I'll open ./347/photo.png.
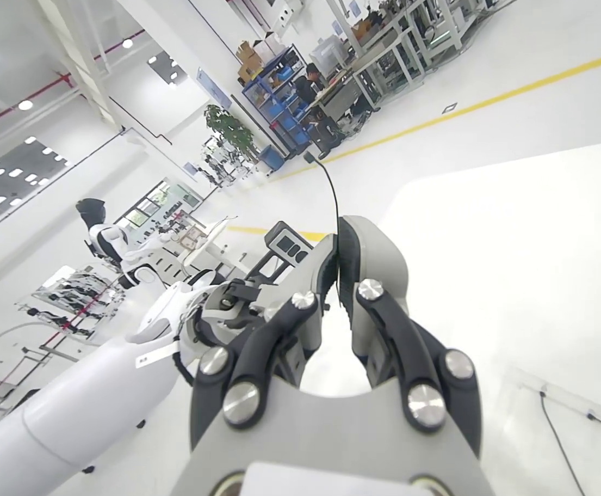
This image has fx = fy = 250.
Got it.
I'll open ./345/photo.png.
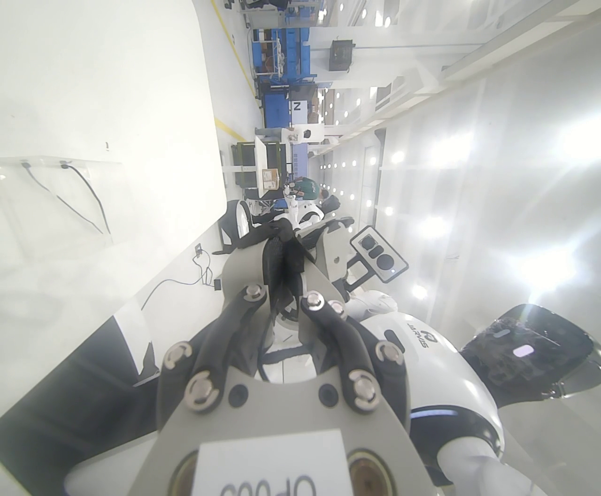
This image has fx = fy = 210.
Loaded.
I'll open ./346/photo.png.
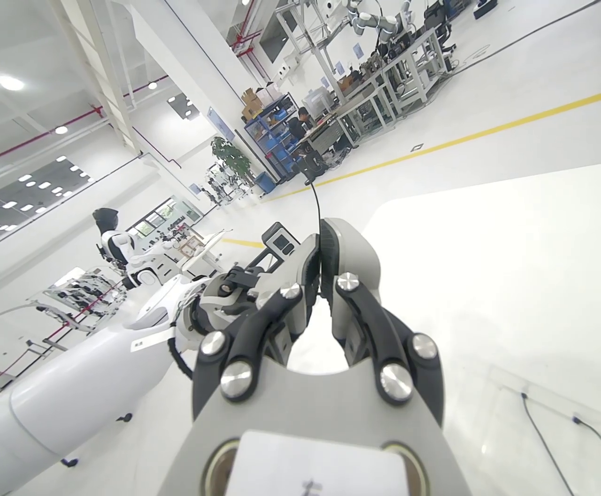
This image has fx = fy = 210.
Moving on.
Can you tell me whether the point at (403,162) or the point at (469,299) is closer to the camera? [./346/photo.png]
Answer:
the point at (469,299)
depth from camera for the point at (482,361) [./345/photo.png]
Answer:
approximately 1.7 feet
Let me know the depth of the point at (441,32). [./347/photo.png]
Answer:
approximately 9.2 feet
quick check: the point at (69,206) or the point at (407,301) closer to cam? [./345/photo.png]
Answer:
the point at (69,206)
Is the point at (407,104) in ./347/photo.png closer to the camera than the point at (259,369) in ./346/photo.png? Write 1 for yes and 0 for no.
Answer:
0
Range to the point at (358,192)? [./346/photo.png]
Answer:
approximately 8.4 feet
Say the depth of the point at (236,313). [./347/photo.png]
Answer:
approximately 0.7 feet
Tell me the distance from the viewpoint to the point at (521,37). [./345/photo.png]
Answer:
approximately 9.2 feet
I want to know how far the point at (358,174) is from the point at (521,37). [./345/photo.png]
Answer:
approximately 12.7 feet
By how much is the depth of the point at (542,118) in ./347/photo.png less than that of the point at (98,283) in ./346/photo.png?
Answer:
12.2 feet
